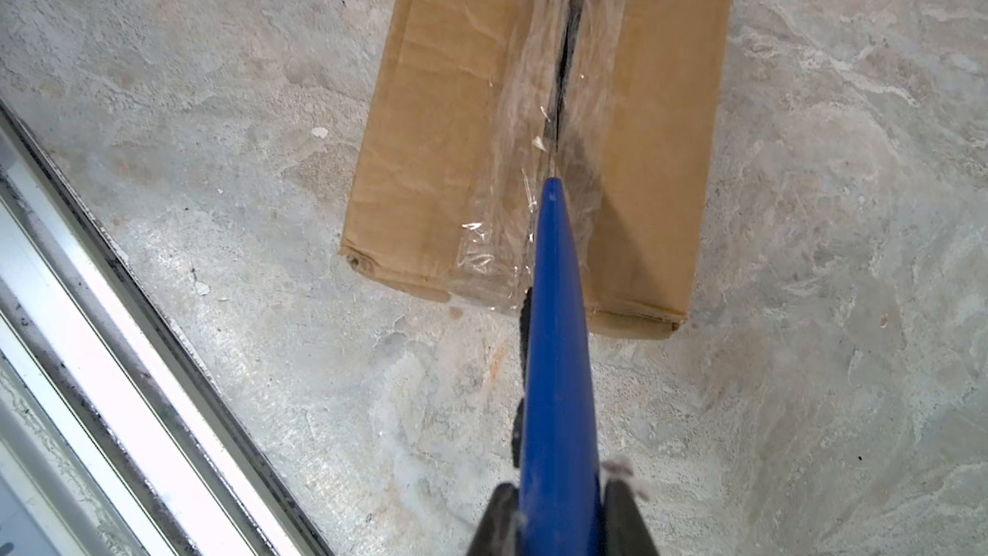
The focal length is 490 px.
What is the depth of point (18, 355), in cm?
26.6
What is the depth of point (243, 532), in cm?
28.4
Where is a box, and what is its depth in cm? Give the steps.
Location: (554, 45)
Edges: (384, 52), (715, 110)
Size in pixels = √((715 − 384)² + (110 − 52)²) = 336 px
True size ≈ 12.9 cm
Depth = focal length × true size / size in pixels = 490 × 12.9 / 336 = 18.8 cm
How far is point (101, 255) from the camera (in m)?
0.286
